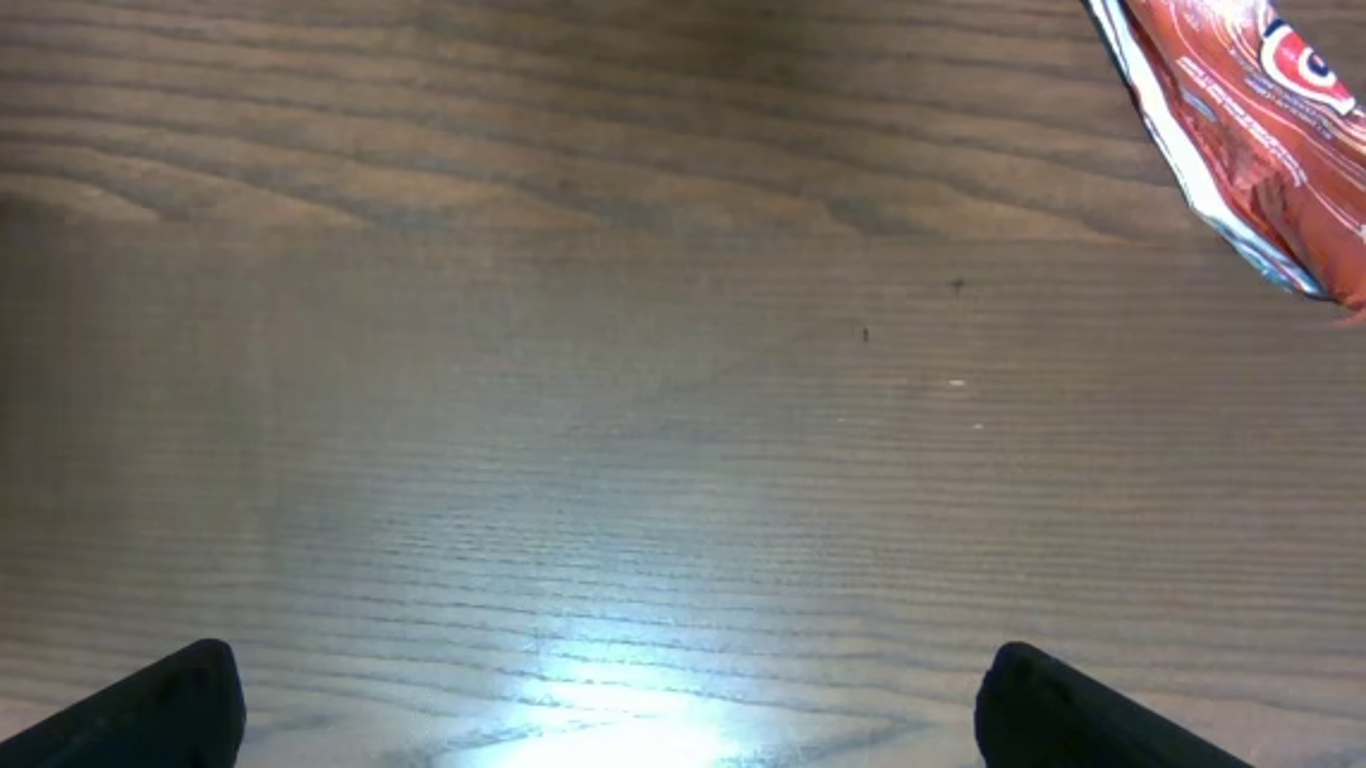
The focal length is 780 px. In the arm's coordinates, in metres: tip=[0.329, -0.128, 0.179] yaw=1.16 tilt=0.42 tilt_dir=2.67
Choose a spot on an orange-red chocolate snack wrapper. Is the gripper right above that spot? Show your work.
Orange-red chocolate snack wrapper: pixel (1247, 106)
Where the gripper would land: (587, 486)
Error right in the image ≈ 0.231 m
Error up in the image ≈ 0.139 m
Image right, in the arm's axes = (cos(yaw), sin(yaw)) = (cos(1.16), sin(1.16)) = (0.399, 0.917)
Image up, in the arm's axes = (-sin(yaw), cos(yaw)) = (-0.917, 0.399)
Move = error right · image right + error up · image up = 0.231 · (0.399, 0.917) + 0.139 · (-0.917, 0.399) = (-0.035, 0.267) m
New position = tip + move = (0.329, -0.128) + (-0.035, 0.267) = (0.294, 0.139) m
Length of the move = √((-0.035)² + 0.267²) = 0.269 m
Lined up (within 0.02 m)? 0.269 ≥ 0.02, so no
